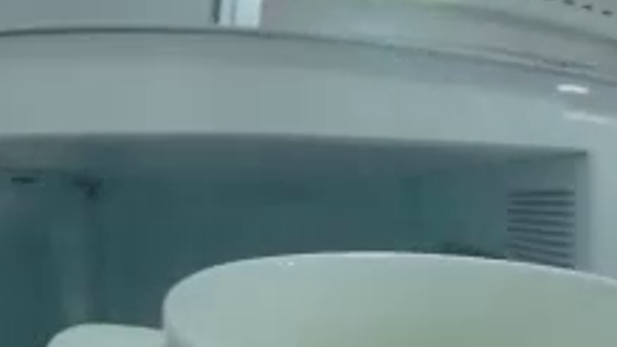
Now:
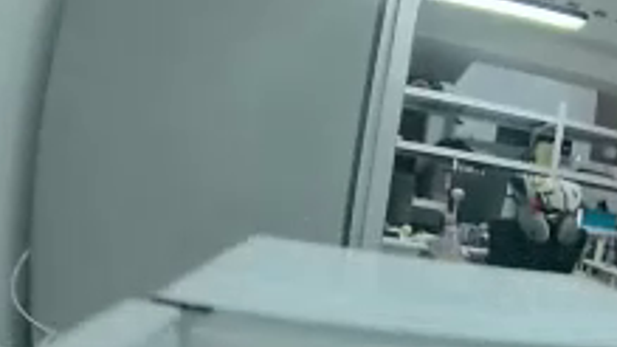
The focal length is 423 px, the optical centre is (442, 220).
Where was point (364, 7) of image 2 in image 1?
out of view
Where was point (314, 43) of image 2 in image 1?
out of view
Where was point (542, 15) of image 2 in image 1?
out of view
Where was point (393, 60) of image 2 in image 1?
out of view
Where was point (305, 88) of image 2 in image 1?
out of view
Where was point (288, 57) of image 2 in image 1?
out of view
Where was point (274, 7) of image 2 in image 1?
out of view
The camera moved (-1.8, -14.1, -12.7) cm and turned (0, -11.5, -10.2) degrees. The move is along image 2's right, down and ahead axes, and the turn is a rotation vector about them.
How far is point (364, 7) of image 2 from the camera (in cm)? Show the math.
Same point in image 1: out of view, so can't triangulate
Depth ≈ 60.9 cm
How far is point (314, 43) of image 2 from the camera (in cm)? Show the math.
Same point in image 1: out of view, so can't triangulate
Depth ≈ 59.3 cm
